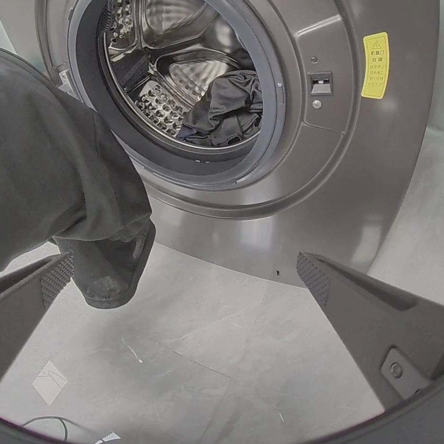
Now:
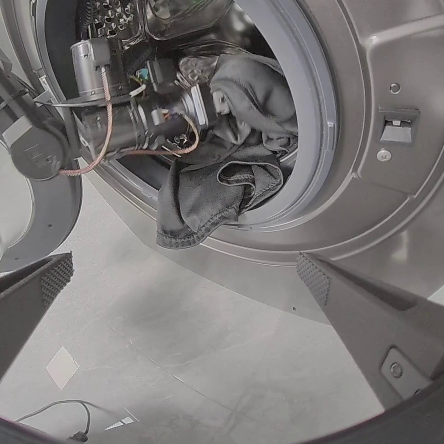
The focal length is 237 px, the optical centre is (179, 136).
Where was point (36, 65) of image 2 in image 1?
[57, 62]
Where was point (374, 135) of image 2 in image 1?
[309, 92]
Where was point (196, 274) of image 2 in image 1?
[189, 257]
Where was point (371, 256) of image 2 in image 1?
[329, 193]
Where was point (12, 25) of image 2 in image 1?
[40, 27]
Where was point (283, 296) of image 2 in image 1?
[268, 260]
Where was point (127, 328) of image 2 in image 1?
[126, 311]
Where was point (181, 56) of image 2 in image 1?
[171, 62]
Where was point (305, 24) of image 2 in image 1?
[259, 26]
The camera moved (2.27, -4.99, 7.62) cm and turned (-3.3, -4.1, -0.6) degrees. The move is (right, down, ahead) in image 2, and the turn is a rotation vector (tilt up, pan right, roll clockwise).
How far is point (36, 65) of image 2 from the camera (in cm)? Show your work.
In image 1: (57, 62)
Lens distortion: too large to triangulate
Estimated depth ≈ 30.1 cm
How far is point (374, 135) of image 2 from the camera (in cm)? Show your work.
In image 1: (309, 92)
Lens distortion: too large to triangulate
Estimated depth ≈ 10.9 cm
